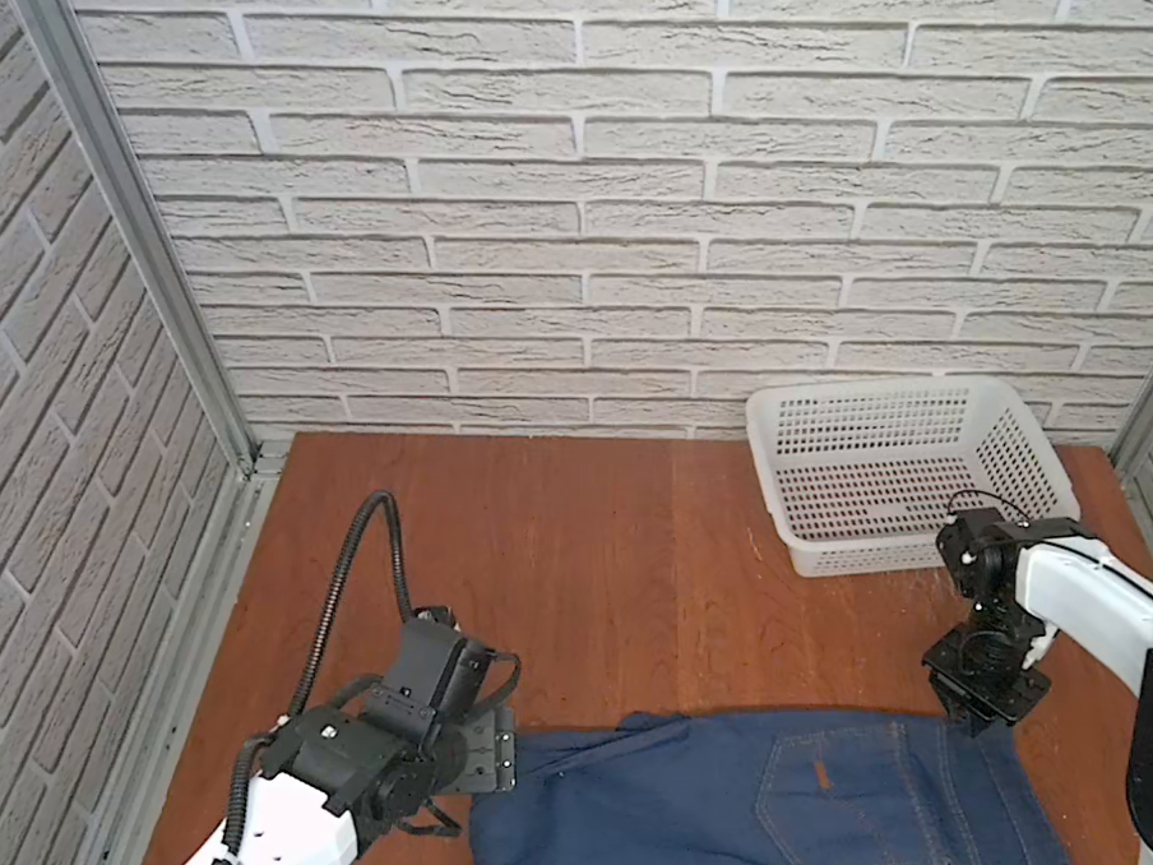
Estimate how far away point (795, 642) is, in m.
1.07
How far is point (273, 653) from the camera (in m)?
1.03
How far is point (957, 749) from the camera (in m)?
0.94
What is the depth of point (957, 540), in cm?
85.3
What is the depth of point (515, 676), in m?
0.68
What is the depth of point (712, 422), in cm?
126.1
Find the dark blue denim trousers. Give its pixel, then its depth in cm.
(666, 837), 87.7 cm
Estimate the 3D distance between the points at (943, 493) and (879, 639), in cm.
25.3
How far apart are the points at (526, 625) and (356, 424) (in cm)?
40.3
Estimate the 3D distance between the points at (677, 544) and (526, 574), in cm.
19.1
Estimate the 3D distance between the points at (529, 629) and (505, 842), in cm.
29.4
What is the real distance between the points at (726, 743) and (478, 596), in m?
0.36
